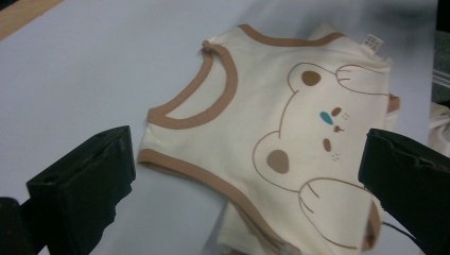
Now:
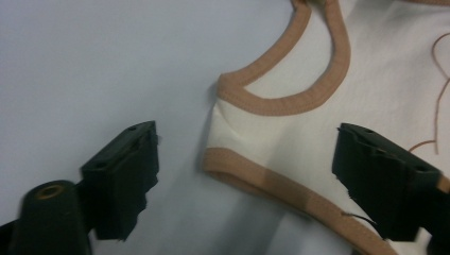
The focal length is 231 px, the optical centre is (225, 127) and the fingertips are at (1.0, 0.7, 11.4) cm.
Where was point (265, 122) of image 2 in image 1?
[177, 133]
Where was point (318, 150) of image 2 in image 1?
[208, 145]
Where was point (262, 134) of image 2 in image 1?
[174, 139]
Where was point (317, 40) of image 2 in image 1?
[217, 79]
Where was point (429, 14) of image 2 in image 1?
[288, 52]
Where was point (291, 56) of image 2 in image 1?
[198, 92]
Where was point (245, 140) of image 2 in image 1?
[164, 144]
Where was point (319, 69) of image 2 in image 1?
[216, 97]
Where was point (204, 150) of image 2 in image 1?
[139, 151]
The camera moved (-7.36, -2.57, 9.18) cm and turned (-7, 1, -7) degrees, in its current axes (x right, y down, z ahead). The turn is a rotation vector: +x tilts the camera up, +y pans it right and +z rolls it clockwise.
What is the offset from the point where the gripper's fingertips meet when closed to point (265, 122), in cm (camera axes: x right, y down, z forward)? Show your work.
Match in image 1: (177, 133)
Lens distortion: small
Corrected for the turn = (177, 133) rotated by (7, -1, 7) degrees = (174, 99)
Disparity in x = 174 - 265 = -91 px
Pixels from centre = 174 - 225 = -51 px
Depth = (focal length · move right - pixels from centre · move ahead) / disparity = (231 · (-7.36) - (-51) · 9.18) / (-91) = (-1700.16 - (-468.18)) / (-91) = -1231.98 / (-91) = 13.5 cm
Right of the camera = (x - centre x) · depth / focal length = (265 - 225) · 13.5 / 231 = 2.3 cm
Down from the camera = (y - centre y) · depth / focal length = (122 - 127) · 13.5 / 231 = -0.3 cm
From the fingertips = (right, down, depth) - fingertips = (2.3, -0.3, 13.5) - (1.0, 0.7, 11.4) = (1.3, -1.0, 2.1) cm
Would closing now pinch that exact spot? no
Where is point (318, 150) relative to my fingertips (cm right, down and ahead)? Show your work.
Match in image 1: (208, 145)
Lens distortion: small
Corrected for the turn = (208, 145) rotated by (7, -1, 7) degrees = (204, 114)
Disparity in x = 204 - 318 = -114 px
Pixels from centre = 204 - 225 = -21 px
Depth = (focal length · move right - pixels from centre · move ahead) / disparity = (231 · (-7.36) - (-21) · 9.18) / (-114) = (-1700.16 - (-192.78)) / (-114) = -1507.38 / (-114) = 13.2 cm
Right of the camera = (x - centre x) · depth / focal length = (318 - 225) · 13.2 / 231 = 5.3 cm
Down from the camera = (y - centre y) · depth / focal length = (150 - 127) · 13.2 / 231 = 1.3 cm
From the fingertips = (right, down, depth) - fingertips = (5.3, 1.3, 13.2) - (1.0, 0.7, 11.4) = (4.3, 0.6, 1.8) cm
Would closing now pinch that exact spot? no
